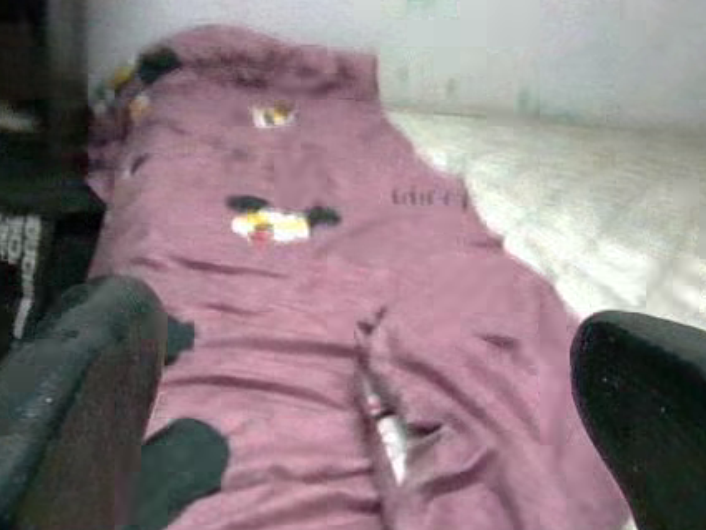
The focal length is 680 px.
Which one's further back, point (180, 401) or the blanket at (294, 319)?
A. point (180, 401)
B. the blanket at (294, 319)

B. the blanket at (294, 319)

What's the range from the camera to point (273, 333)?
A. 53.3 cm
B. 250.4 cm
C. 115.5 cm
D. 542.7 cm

A. 53.3 cm

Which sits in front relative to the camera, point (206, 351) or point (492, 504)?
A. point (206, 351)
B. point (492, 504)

B. point (492, 504)

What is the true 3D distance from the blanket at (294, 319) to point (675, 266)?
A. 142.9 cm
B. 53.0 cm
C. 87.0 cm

B. 53.0 cm

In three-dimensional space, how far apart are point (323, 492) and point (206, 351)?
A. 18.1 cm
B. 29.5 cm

A. 18.1 cm

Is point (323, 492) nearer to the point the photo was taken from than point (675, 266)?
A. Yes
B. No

A. Yes

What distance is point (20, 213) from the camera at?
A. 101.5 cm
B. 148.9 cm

A. 101.5 cm

